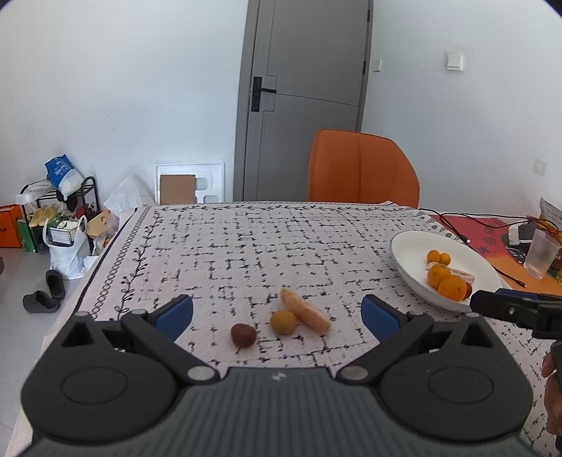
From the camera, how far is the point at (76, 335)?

The depth is 6.7 centimeters.

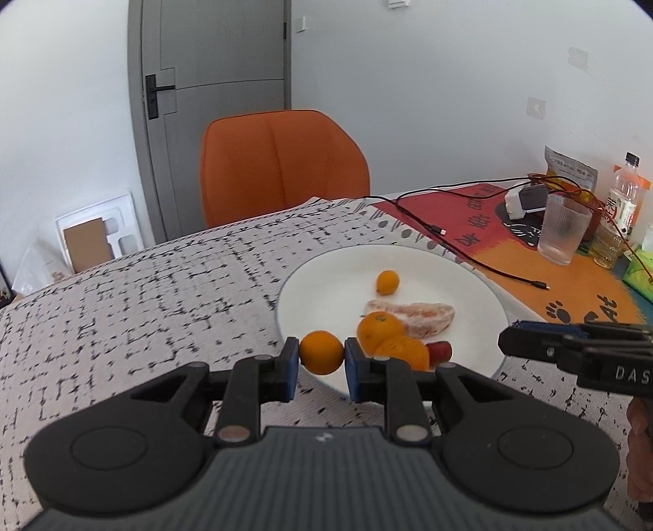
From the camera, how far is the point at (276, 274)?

The depth is 34.7 centimeters.

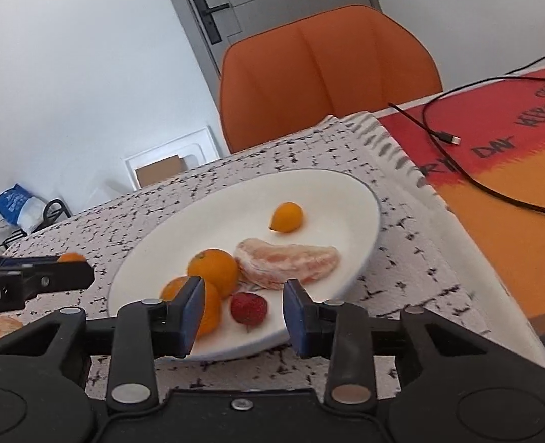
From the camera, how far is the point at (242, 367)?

The depth is 21.2 centimeters.

